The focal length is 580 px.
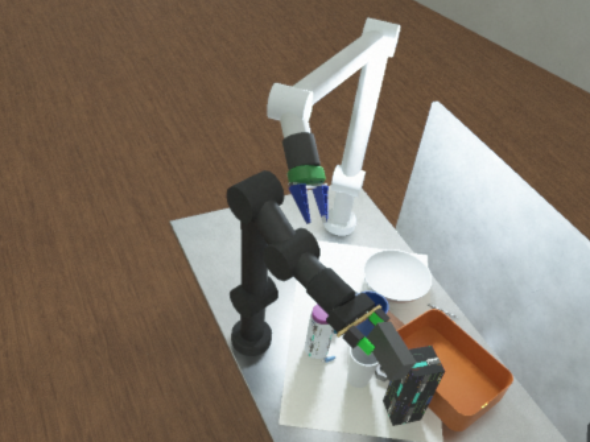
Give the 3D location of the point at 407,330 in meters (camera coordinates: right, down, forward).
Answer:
(0.279, 0.273, 1.408)

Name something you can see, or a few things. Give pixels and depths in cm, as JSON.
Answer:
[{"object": "bin", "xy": [462, 370], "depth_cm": 137.7}, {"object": "jar", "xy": [318, 334], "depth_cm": 129.8}, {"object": "block", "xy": [391, 351], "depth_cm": 97.4}]

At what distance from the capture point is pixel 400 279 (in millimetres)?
1589

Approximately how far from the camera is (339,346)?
1.40 meters

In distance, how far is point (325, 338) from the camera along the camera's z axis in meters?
1.31

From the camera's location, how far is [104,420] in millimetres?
2020

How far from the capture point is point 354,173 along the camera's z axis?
62.55 inches

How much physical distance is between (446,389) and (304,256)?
551mm

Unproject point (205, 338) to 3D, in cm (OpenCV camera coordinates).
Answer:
(-36.3, 48.0, 232.6)

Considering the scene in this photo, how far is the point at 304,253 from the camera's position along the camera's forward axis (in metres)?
1.06

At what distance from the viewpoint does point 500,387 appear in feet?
4.40

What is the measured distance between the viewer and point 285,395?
1286 mm

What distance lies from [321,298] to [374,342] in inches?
4.80
